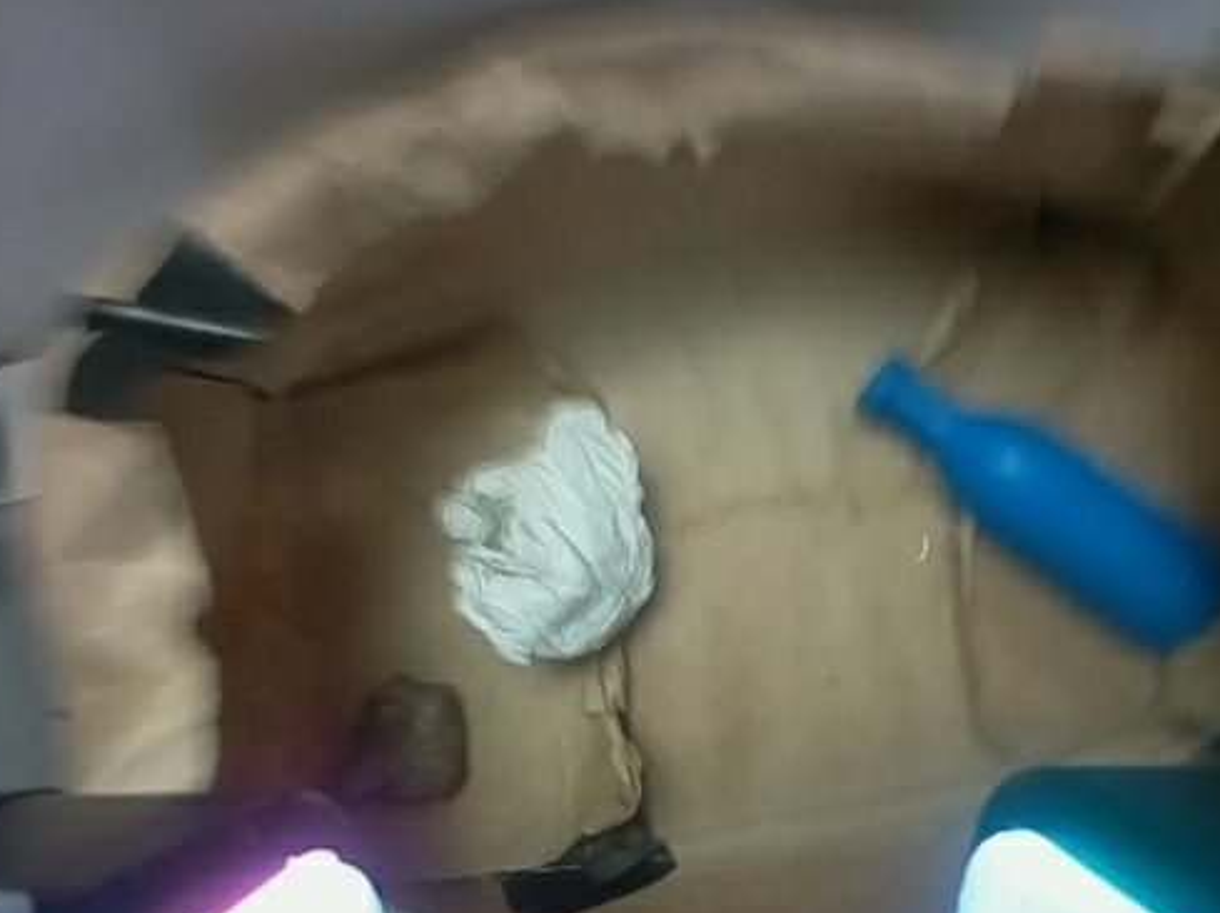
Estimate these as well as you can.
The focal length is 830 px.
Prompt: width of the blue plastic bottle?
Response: about 3.2 centimetres

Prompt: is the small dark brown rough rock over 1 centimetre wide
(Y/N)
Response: Y

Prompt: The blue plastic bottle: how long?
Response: about 10.8 centimetres

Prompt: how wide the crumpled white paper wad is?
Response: about 5.7 centimetres

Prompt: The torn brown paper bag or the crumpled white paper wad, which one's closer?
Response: the crumpled white paper wad

